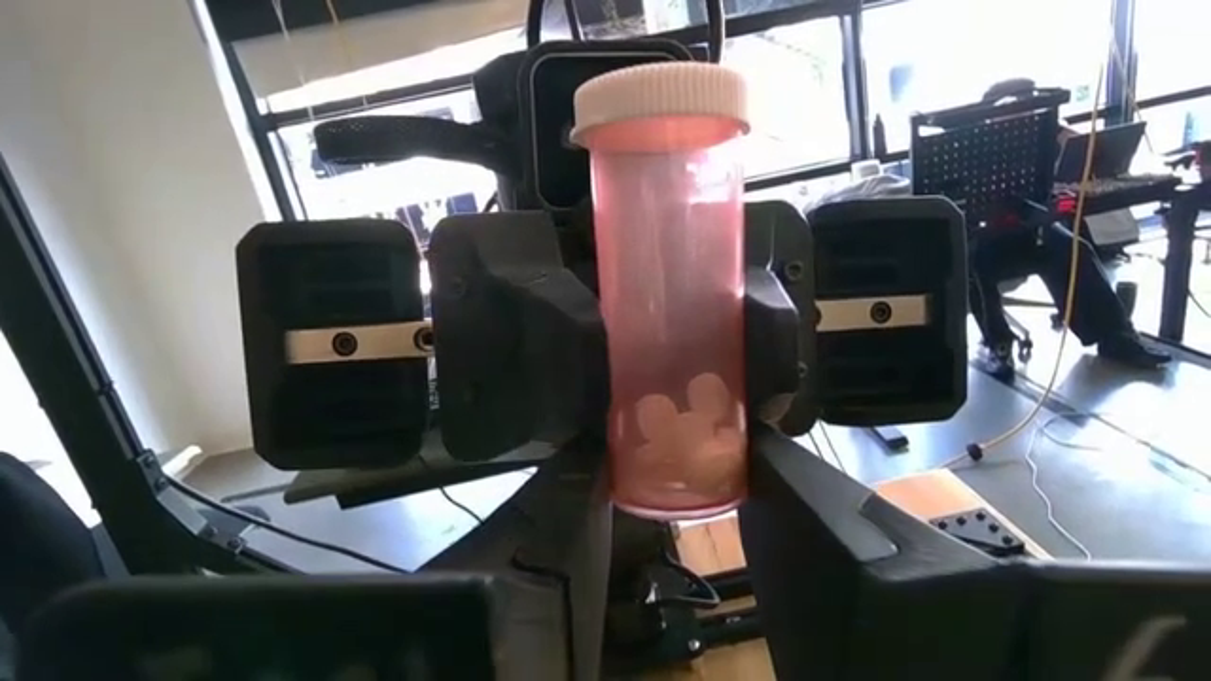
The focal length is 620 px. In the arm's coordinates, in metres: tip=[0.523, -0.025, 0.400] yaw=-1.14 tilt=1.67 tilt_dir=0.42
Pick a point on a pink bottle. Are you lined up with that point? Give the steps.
Pink bottle: pixel (663, 112)
Going straight down, the gripper lands at: (678, 444)
Offset right in the image: about 0.005 m (measured parallel to the ground, though from here the point appears left of the landing spot)
Offset up in the image: about -0.008 m (measured parallel to the ground, though from here the point appears above the landing spot)
Image right, in the arm's axes = (cos(yaw), sin(yaw)) = (cos(-1.14), sin(-1.14)) = (0.418, -0.909)
Image up, in the arm's axes = (-sin(yaw), cos(yaw)) = (0.909, 0.418)
Move = offset right * image right + offset up * image up = 0.005 * (0.418, -0.909) + (-0.008) * (0.909, 0.418) = (-0.005, -0.008) m
Target = tip + move = (0.523, -0.025) + (-0.005, -0.008) = (0.518, -0.033) m
Length of the move = sqrt((-0.005)^2 + (-0.008)^2) = 0.009 m
Lined up (within 0.02 m)? 0.009 < 0.02, so yes
